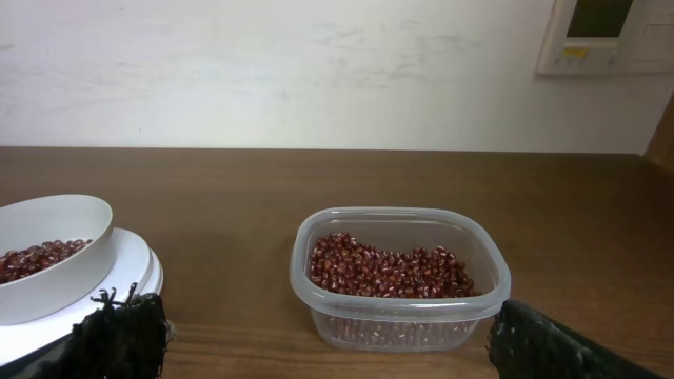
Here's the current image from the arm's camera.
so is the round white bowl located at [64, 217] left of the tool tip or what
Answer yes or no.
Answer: yes
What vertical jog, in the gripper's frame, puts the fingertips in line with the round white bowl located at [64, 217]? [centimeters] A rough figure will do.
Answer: Go 8 cm down.
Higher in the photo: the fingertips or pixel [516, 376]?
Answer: The fingertips are higher in the photo.
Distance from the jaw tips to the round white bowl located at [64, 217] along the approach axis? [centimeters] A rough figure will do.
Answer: Looks like 20 cm.
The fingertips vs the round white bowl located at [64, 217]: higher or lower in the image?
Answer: The fingertips are lower in the image.
